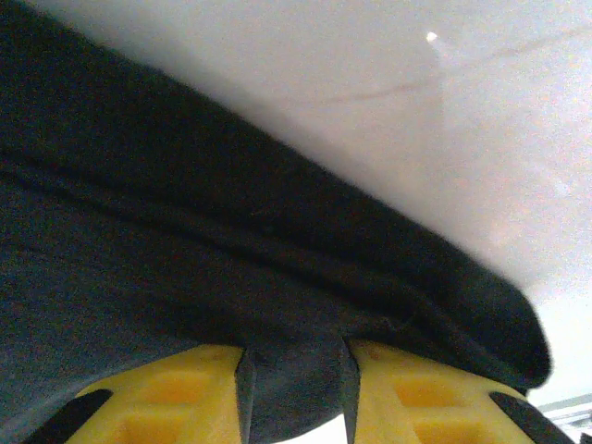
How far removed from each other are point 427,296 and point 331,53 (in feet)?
0.175

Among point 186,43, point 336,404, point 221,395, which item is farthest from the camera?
point 336,404

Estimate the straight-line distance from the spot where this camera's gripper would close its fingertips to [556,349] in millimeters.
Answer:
79

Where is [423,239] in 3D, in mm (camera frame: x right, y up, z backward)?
(24, -3, -67)

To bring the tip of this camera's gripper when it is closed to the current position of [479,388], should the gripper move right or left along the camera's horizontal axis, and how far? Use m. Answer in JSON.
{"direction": "right", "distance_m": 0.032}

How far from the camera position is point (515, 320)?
0.268 ft

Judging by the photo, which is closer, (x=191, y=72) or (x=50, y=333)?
(x=191, y=72)

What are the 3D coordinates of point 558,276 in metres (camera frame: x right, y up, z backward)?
(0.059, -0.012, -0.080)

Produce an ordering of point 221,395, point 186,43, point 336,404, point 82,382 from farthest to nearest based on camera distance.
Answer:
point 336,404
point 82,382
point 221,395
point 186,43

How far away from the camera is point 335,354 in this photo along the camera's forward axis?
0.089 m

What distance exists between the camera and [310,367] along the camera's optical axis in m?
0.092

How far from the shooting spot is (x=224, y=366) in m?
0.072

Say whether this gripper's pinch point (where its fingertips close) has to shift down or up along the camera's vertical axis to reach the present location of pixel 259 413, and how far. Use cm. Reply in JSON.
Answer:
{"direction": "down", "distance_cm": 2.6}

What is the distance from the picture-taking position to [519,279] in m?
0.080

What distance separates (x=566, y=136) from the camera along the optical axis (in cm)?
5.3

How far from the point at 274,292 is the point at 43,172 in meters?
0.041

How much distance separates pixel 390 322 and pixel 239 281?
0.035 m

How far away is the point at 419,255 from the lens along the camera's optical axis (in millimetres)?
70

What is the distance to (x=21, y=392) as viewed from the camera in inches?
3.43

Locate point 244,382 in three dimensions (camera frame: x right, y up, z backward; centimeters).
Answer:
(-1.1, -3.6, -8.1)

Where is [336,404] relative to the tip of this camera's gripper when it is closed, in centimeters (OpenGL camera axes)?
(1.2, -2.2, -1.7)

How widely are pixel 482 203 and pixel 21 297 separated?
0.283 ft

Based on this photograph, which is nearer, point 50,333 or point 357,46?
point 357,46

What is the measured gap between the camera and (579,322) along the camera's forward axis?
0.097 metres

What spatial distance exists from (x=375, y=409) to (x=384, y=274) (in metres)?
0.024

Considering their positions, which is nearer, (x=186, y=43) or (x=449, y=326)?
(x=186, y=43)
